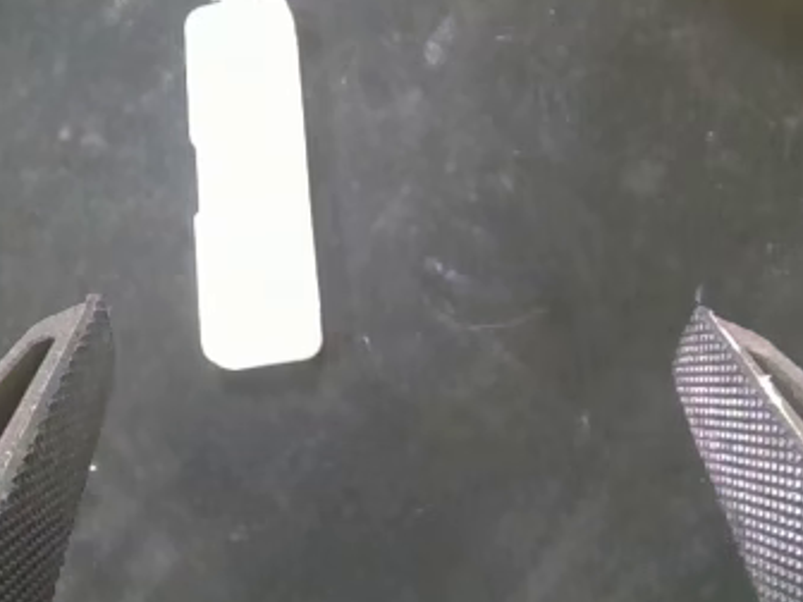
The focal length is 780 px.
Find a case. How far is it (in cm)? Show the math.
Pixel: (247, 182)
Opposite edges: (198, 155), (307, 149)
Size in pixels = √((307 − 198)² + (155 − 149)²) = 109 px
True size ≈ 3.8 cm
Distance = focal length × true size / size in pixels = 780 × 3.8 / 109 = 27.2 cm
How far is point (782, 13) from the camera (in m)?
0.234
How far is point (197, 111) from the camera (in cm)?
26.7
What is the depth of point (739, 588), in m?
0.208
